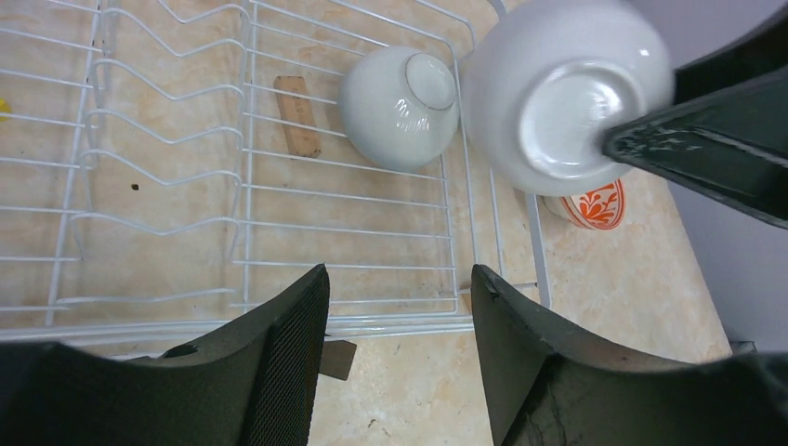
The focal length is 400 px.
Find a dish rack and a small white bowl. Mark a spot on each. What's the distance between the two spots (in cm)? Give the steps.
Dish rack: at (140, 181), depth ≈ 29.6 cm
Small white bowl: at (398, 104), depth ≈ 33.3 cm
Offset across the image ≈ 20.3 cm
Depth offset = 33.3 - 29.6 = 3.7 cm
Straight-line distance = √(offset across the image² + depth offset²) = √(20.3² + 3.7²) = 20.6 cm
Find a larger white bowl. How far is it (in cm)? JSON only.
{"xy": [567, 73], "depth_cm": 18.2}
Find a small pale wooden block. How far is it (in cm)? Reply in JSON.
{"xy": [302, 138], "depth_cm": 35.4}
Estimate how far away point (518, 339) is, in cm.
8.8
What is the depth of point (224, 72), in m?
0.35
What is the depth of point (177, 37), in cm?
33.6
